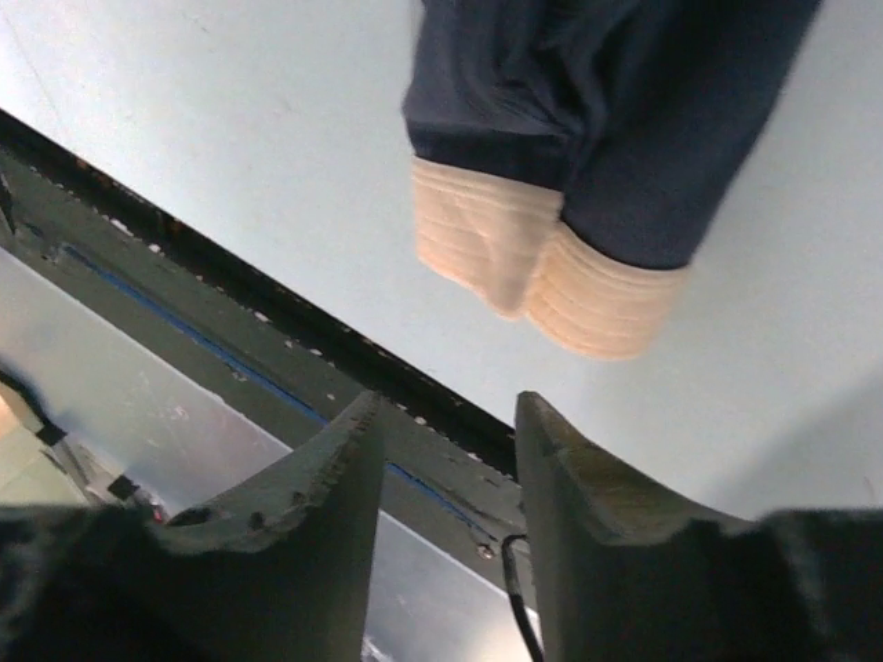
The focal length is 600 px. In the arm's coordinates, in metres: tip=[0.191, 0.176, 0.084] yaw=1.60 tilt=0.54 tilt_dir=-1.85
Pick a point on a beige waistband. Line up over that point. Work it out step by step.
Beige waistband: at (494, 242)
Spot straight below the gripper: (531, 297)
Error right in the image ≈ -0.009 m
Error up in the image ≈ 0.021 m
Image right, in the arm's axes = (cos(yaw), sin(yaw)) = (cos(1.60), sin(1.60)) = (-0.029, 1.000)
Image up, in the arm's axes = (-sin(yaw), cos(yaw)) = (-1.000, -0.029)
Move = error right × image right + error up × image up = -0.009 × (-0.029, 1.000) + 0.021 × (-1.000, -0.029) = (-0.021, -0.010) m
New position = tip + move = (0.191, 0.176) + (-0.021, -0.010) = (0.170, 0.166) m
Length of the move = √((-0.021)² + (-0.010)²) = 0.023 m
Lined up already (within 0.02 m)? 0.023 ≥ 0.02, so no
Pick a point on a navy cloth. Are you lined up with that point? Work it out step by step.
Navy cloth: at (596, 99)
Spot straight below the gripper: (531, 297)
Error right in the image ≈ 0.010 m
Error up in the image ≈ 0.061 m
Image right, in the arm's axes = (cos(yaw), sin(yaw)) = (cos(1.60), sin(1.60)) = (-0.029, 1.000)
Image up, in the arm's axes = (-sin(yaw), cos(yaw)) = (-1.000, -0.029)
Move = error right × image right + error up × image up = 0.010 × (-0.029, 1.000) + 0.061 × (-1.000, -0.029) = (-0.061, 0.008) m
New position = tip + move = (0.191, 0.176) + (-0.061, 0.008) = (0.130, 0.184) m
Length of the move = √((-0.061)² + 0.008²) = 0.062 m
Lined up (within 0.02 m)? 0.062 ≥ 0.02, so no
